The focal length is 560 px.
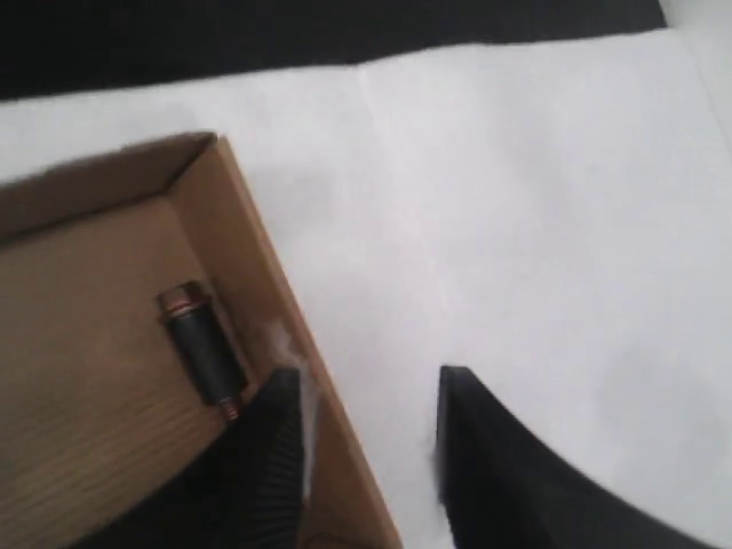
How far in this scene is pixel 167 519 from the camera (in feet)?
0.22

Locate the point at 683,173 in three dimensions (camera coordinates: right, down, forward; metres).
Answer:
(0.252, -0.061, 0.454)

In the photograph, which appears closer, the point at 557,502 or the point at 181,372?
the point at 557,502

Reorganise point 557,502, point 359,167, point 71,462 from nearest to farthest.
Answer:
point 557,502 < point 71,462 < point 359,167

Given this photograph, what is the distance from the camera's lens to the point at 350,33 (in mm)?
400

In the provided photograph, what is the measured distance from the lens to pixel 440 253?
1.195 feet

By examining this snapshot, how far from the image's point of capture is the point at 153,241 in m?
0.32

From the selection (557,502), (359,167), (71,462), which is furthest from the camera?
(359,167)

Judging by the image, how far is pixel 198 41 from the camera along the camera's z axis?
0.35m

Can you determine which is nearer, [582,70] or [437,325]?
[437,325]

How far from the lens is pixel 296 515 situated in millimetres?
105

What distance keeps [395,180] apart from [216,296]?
0.462 ft

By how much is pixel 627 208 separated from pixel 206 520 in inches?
16.38

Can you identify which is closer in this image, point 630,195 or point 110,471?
point 110,471

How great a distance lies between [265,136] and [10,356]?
0.604 feet

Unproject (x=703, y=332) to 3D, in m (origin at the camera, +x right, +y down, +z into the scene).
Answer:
(0.235, 0.057, 0.398)

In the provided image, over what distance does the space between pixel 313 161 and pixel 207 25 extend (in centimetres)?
10.9

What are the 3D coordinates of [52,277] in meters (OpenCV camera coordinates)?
(-0.162, 0.014, 0.294)

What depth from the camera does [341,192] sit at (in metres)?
0.36

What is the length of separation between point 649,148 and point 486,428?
43.2 centimetres

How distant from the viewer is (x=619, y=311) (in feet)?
1.25

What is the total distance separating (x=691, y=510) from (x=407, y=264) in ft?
0.74

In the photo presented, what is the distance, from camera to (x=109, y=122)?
0.33 m
